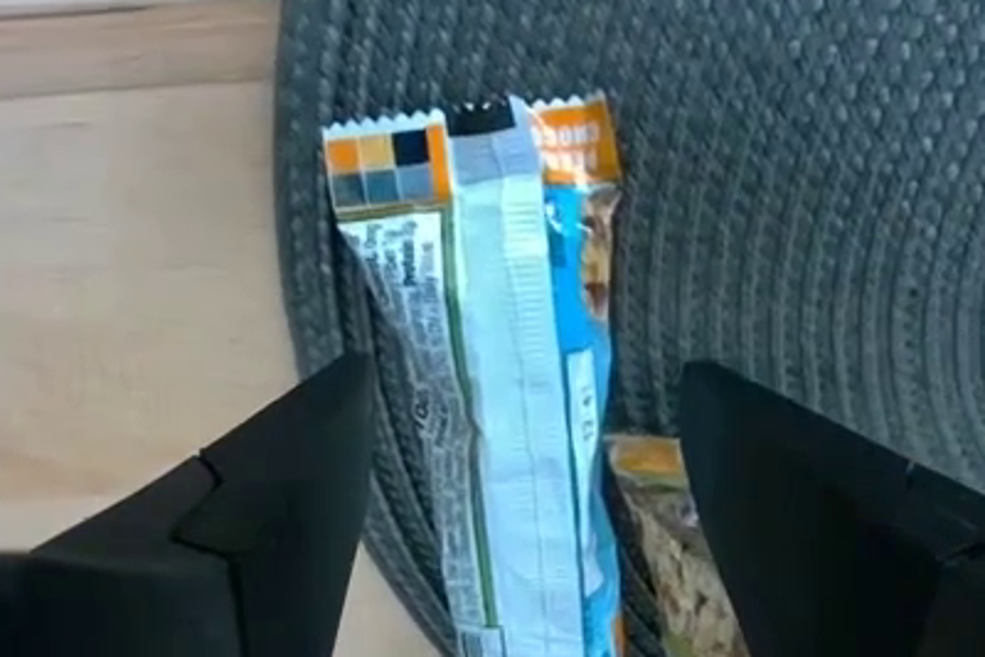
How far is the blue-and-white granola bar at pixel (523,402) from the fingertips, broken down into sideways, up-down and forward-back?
Left: 2 mm, down: 6 mm, forward: 10 mm
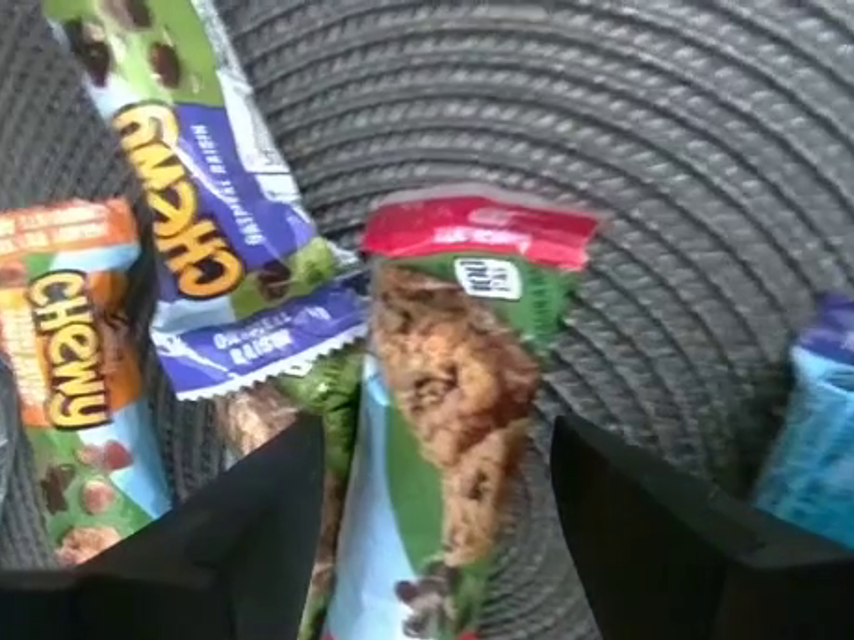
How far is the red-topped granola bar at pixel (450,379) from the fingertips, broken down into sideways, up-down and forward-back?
Right: 0 mm, up: 16 mm, back: 10 mm
